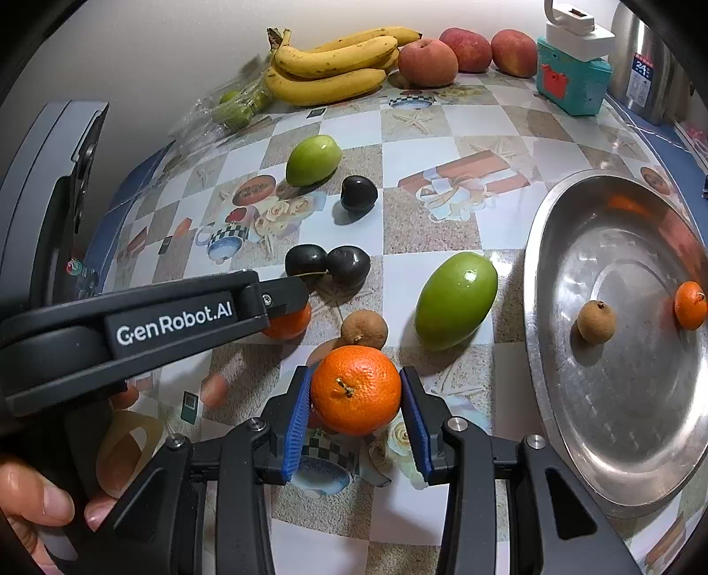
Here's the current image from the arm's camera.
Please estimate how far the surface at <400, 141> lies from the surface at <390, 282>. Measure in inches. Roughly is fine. I'd say 6 inches.
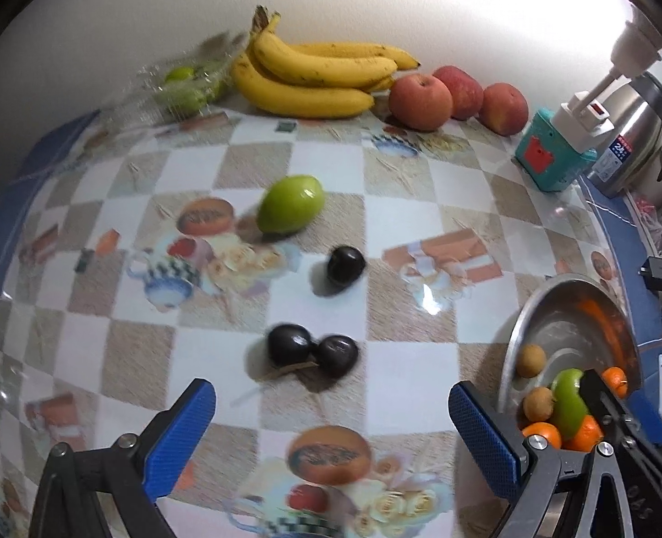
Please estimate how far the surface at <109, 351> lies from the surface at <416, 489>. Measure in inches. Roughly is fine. I'd say 10 inches.
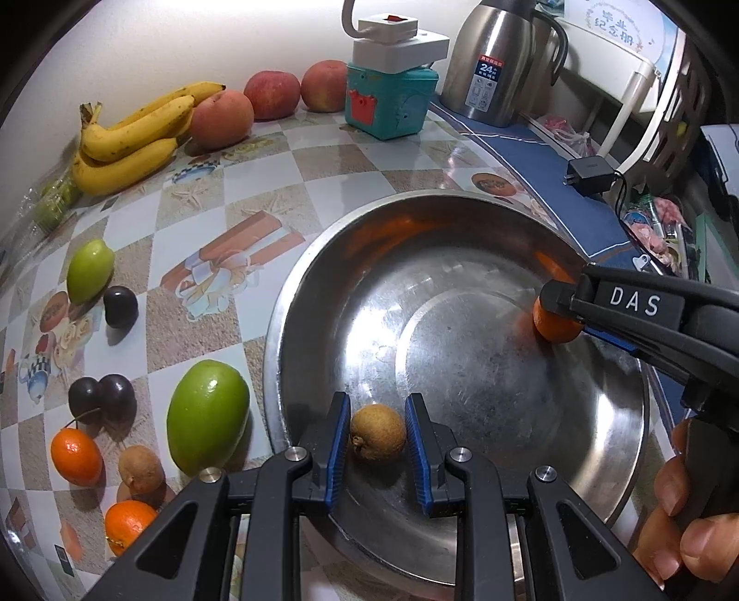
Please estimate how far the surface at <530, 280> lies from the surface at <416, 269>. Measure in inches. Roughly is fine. I'd say 4 inches.
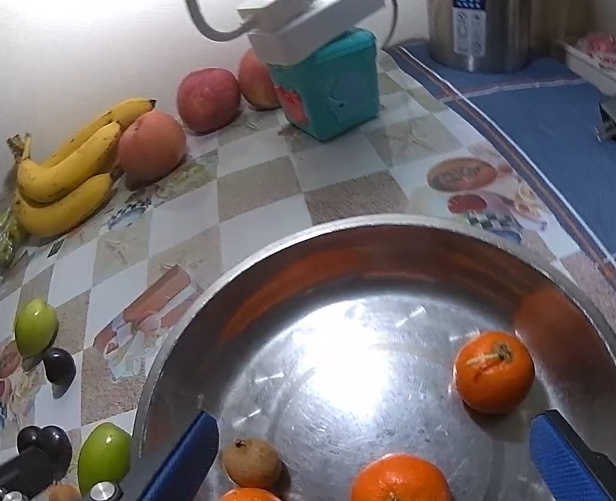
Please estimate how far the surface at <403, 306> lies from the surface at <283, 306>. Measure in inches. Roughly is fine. I'd say 3 inches.
